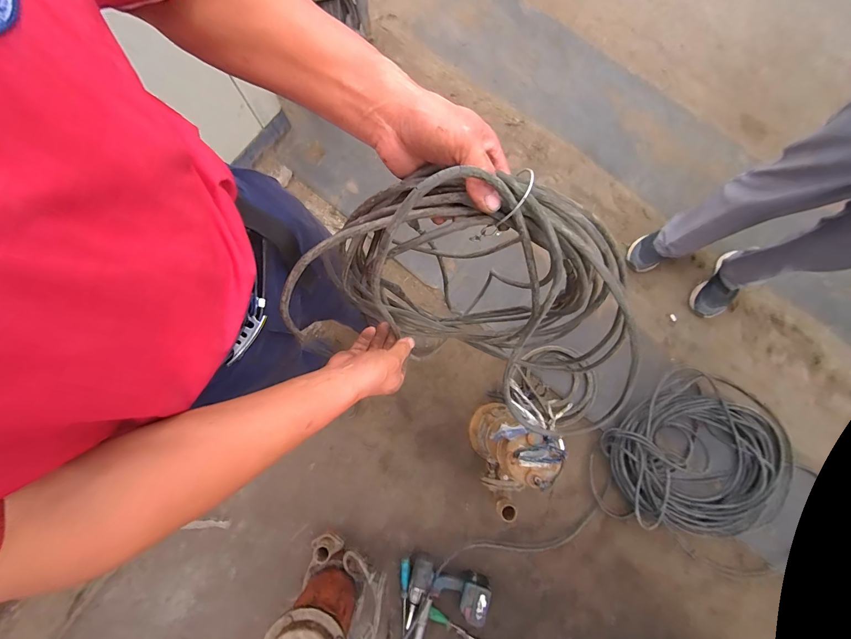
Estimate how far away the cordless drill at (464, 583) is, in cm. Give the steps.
Edge pixels: (401, 595), (491, 595)
Physical size ≈ 27.1 cm
Apparent size = 491 - 401 = 90 px
Focal length ≈ 370 px
Distance = focal length * physical size / apparent size = 370 * 27.1 / 90 = 111.4 cm
